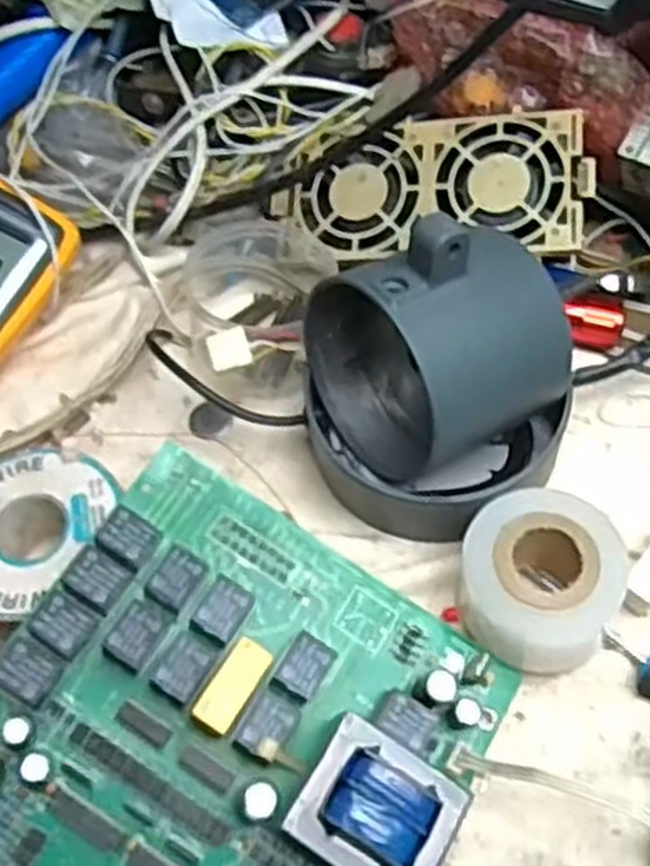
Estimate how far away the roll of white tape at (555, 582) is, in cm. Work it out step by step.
Edge pixels: (544, 487), (544, 675)
Physical span ≈ 7.0 cm
Span in pixels = 675 − 487 = 188 px
Focal length ≈ 970 px
Depth = focal length × physical span ÷ span in pixels = 970 × 7.0 ÷ 188 = 36.1 cm
